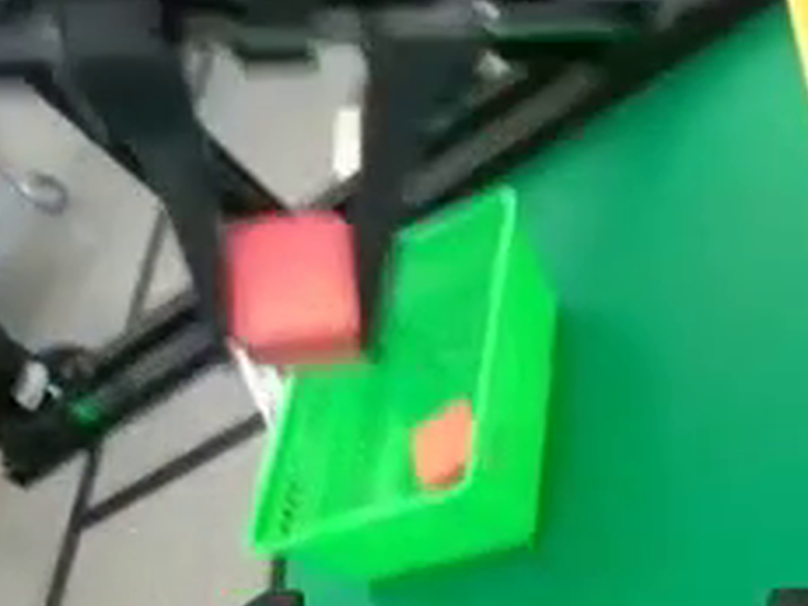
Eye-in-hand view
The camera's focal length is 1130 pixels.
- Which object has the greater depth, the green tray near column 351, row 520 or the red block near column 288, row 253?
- the green tray
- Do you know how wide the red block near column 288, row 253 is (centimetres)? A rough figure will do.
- ~3 cm
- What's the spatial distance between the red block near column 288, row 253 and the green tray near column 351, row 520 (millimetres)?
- ~157 mm
